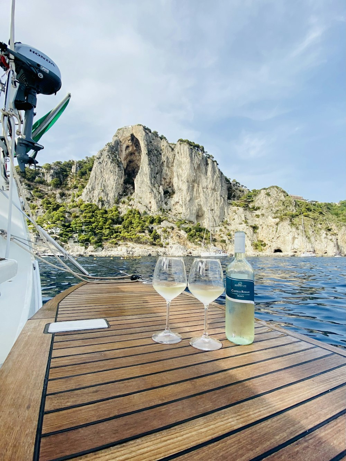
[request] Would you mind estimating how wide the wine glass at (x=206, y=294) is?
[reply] 80 millimetres
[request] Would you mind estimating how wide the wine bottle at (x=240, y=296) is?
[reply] 71 millimetres
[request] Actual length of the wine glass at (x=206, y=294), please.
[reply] 236 millimetres
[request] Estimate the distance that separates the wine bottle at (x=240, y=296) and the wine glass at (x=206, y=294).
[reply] 89 millimetres
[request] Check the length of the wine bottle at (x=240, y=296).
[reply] 295 millimetres
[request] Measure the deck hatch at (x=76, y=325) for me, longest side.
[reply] 199 millimetres
